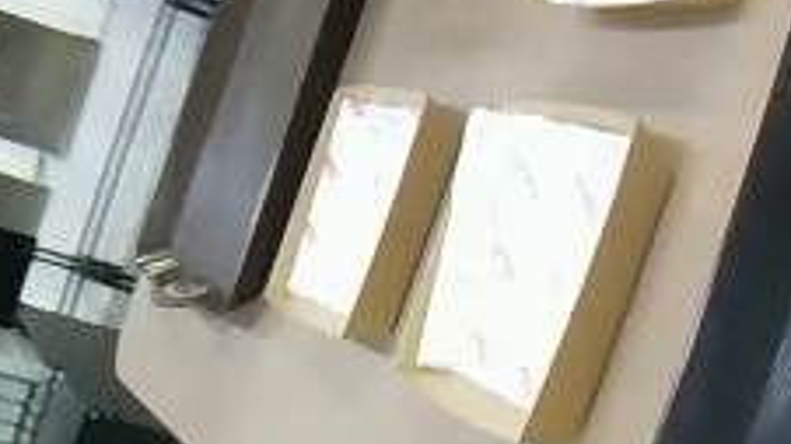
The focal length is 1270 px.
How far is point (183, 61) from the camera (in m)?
4.320
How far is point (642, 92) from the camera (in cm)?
55.3
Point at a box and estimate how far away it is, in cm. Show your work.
Position in the image: (376, 176)
Opposite edges: (321, 331), (409, 92)
Span in pixels = sqrt((409 - 321)^2 + (331 - 92)^2) = 255 px
Physical span: about 15.1 cm
Depth = focal length * physical span / span in pixels = 1270 * 15.1 / 255 = 75.2 cm
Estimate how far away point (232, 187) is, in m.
1.006
